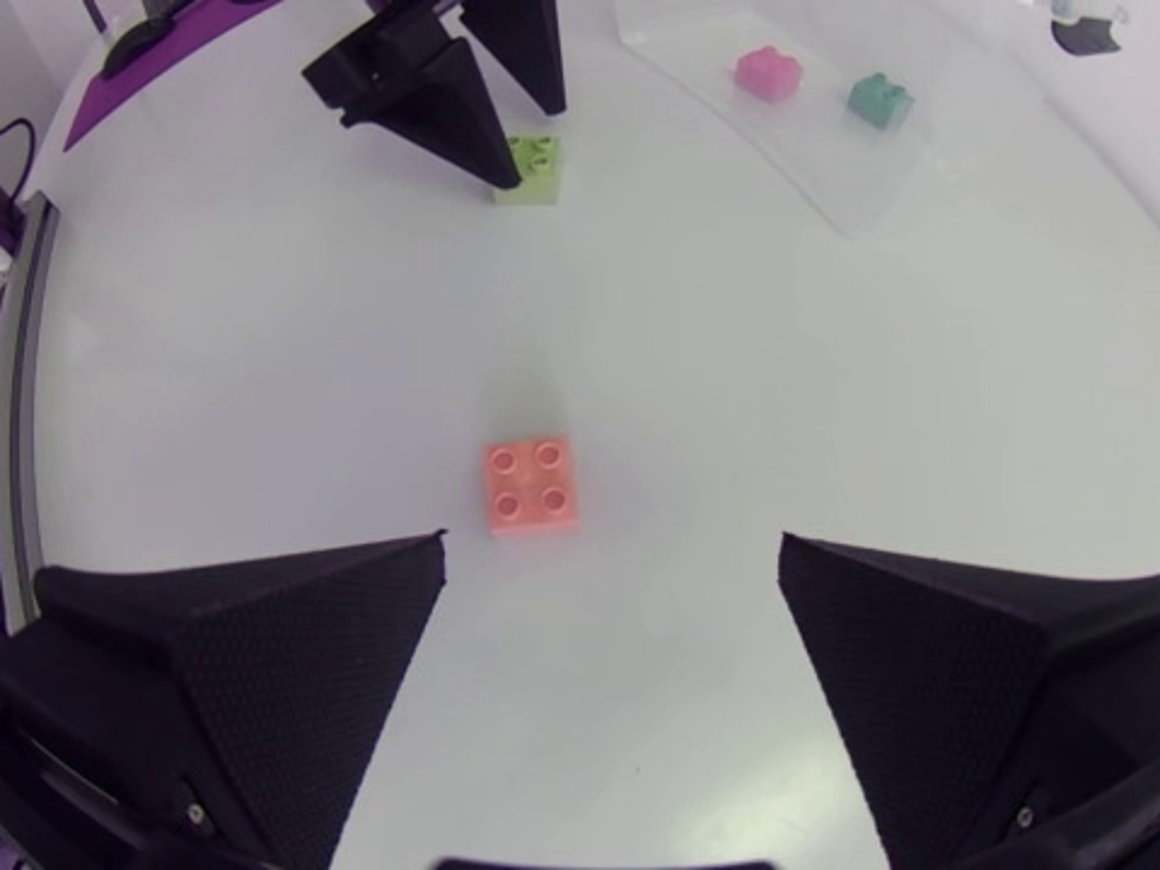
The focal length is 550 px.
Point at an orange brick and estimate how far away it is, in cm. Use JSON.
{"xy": [530, 484], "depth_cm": 18.8}
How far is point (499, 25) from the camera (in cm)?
22.9
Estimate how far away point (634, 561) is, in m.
0.197
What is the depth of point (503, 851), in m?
0.152
